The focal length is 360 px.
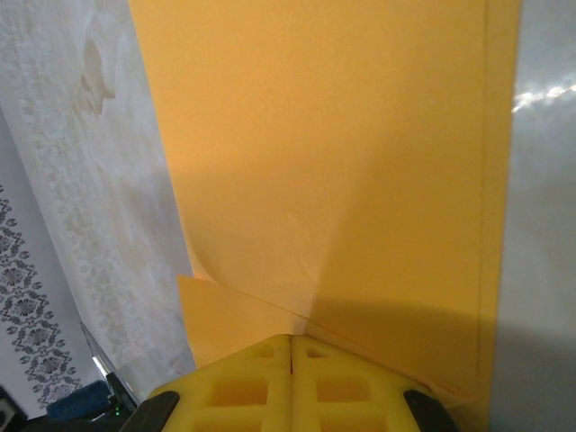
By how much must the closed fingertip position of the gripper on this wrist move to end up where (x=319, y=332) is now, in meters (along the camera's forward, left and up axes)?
(-0.009, -0.007, 0.009)

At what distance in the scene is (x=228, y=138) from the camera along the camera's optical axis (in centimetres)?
8.6

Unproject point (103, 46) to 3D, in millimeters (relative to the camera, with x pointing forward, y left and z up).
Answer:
(134, 70, 66)

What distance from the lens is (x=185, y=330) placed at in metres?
0.168

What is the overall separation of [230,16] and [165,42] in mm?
32

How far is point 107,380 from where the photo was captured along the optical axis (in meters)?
0.499

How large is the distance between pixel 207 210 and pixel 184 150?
0.019 meters

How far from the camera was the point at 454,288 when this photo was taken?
5.4 cm

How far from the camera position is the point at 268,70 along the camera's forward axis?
0.226 feet

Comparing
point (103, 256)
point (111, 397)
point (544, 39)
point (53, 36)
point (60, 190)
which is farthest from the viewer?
point (111, 397)

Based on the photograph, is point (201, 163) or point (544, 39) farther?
point (201, 163)

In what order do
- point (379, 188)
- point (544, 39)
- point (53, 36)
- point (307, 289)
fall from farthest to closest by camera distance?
point (53, 36) → point (307, 289) → point (379, 188) → point (544, 39)

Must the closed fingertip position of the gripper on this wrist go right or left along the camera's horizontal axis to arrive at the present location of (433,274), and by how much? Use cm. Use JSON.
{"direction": "right", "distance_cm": 2.2}

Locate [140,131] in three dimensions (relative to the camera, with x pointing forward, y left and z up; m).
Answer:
(0.132, 0.055, 0.033)

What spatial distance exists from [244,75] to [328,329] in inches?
2.33

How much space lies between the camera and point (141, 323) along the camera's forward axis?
0.789 feet

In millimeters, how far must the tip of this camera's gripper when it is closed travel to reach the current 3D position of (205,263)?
43

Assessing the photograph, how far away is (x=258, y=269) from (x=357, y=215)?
0.130 ft

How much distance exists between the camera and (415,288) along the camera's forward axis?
6.0cm

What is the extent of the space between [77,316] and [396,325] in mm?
744

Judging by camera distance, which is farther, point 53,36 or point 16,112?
point 16,112

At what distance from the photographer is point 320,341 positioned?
0.085m

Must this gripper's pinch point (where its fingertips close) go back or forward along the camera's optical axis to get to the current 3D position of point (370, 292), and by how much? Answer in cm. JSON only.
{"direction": "back", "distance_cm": 2.6}

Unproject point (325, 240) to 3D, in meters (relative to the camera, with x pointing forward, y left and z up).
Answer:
(0.072, -0.008, -0.004)

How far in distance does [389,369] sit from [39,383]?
30.56 inches

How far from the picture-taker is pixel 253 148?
80 millimetres
